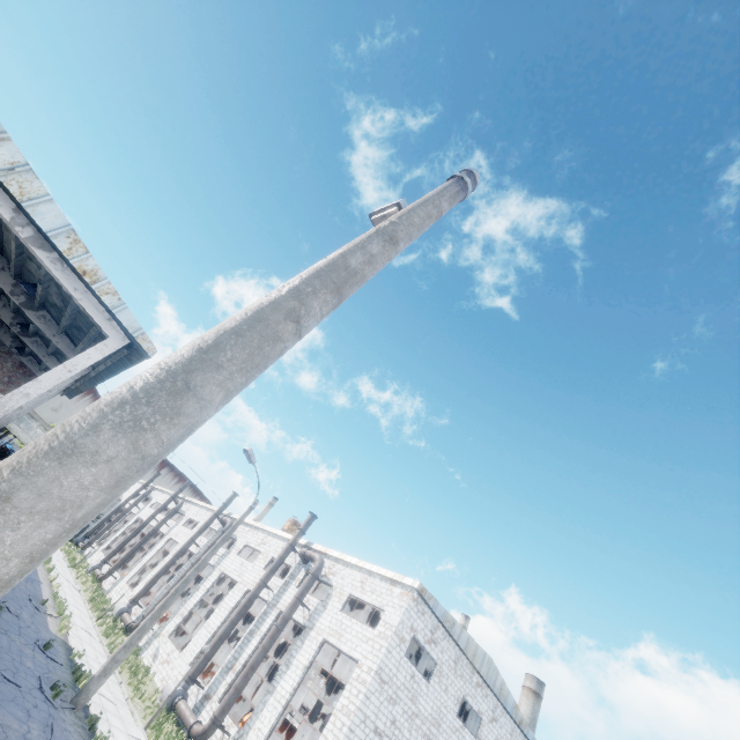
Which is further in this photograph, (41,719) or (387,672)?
(387,672)

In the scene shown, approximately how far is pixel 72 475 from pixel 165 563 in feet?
129

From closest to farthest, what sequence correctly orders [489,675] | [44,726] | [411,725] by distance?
[44,726]
[411,725]
[489,675]

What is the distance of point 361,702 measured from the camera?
16641 mm

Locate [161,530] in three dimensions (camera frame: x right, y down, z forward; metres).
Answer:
(-23.71, 18.19, 42.03)

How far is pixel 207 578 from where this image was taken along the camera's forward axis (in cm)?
3000

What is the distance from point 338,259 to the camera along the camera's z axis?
8.34ft

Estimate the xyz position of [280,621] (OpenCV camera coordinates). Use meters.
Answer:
(-5.10, 14.31, 21.05)

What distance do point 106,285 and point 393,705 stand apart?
21.9m

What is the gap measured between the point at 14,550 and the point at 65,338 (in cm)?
1857

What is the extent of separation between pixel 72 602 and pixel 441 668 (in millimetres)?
23937

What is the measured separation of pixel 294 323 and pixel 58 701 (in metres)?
18.4

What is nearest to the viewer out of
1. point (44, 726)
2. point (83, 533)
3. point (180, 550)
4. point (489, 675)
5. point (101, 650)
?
point (44, 726)

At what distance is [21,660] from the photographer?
1286 centimetres

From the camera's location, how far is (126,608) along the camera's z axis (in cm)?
3022

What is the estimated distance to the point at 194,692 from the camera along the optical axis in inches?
848

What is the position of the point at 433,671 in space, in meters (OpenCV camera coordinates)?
(3.43, 16.41, 20.16)

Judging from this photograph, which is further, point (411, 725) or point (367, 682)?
point (411, 725)

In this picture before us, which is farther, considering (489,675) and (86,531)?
(86,531)

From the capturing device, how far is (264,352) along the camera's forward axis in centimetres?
201

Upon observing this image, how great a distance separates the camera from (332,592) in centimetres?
2245

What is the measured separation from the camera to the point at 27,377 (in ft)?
81.3

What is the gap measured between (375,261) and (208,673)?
1336 inches
